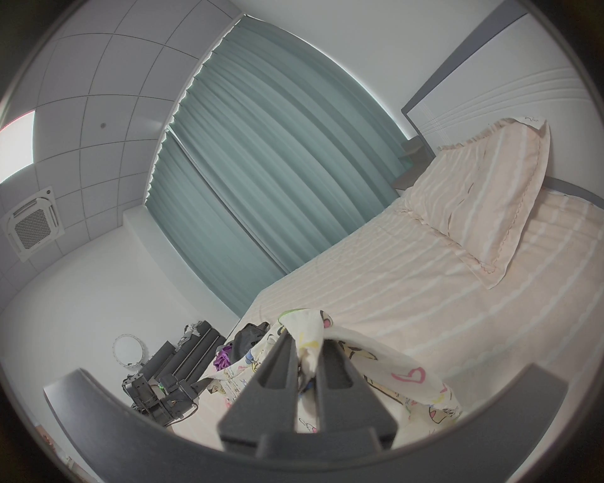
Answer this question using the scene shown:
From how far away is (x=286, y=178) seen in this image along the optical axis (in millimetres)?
1452

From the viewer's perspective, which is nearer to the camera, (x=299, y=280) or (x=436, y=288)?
(x=436, y=288)

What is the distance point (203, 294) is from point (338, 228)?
2.424m

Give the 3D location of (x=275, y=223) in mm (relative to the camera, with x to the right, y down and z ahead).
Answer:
(-275, -192, 1681)

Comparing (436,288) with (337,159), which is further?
(337,159)

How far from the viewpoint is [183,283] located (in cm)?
225.7

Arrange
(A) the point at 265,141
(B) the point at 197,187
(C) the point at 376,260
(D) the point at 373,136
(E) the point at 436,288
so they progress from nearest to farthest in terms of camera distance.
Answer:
(E) the point at 436,288 < (C) the point at 376,260 < (D) the point at 373,136 < (A) the point at 265,141 < (B) the point at 197,187

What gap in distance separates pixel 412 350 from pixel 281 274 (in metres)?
1.771

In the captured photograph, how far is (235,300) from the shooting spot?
248.3cm

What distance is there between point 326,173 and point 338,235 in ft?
1.934

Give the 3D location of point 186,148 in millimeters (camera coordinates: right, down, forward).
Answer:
(-1417, -1149, 1576)

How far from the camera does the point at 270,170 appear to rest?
1460mm

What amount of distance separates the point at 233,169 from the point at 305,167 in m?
0.774

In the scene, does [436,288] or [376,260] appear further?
[376,260]

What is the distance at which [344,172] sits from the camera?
130.7 cm

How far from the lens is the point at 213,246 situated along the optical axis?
2.105m

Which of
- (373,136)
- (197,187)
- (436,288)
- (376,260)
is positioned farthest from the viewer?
(197,187)

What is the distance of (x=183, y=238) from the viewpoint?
7.371 ft

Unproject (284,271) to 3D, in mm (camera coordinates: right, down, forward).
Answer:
(-204, 351, 1902)

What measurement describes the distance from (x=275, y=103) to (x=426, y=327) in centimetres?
175.4

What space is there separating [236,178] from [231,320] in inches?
90.82

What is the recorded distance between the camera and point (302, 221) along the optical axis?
62.62 inches

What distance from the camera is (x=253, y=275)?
6.939ft
